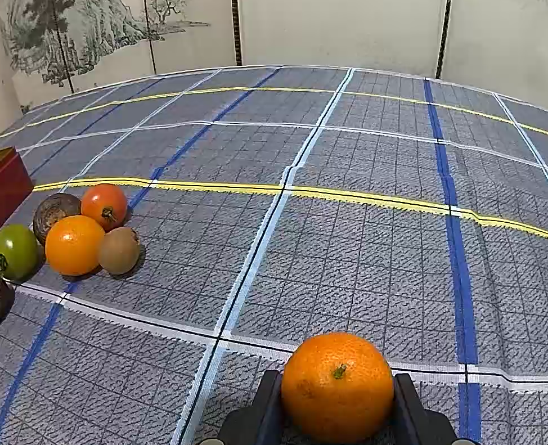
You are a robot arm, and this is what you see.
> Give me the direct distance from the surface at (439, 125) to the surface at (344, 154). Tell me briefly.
Somewhere around 12.0 centimeters.
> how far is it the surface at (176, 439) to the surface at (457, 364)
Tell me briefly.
approx 11.5 centimeters
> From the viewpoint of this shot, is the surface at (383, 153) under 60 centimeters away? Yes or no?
Yes
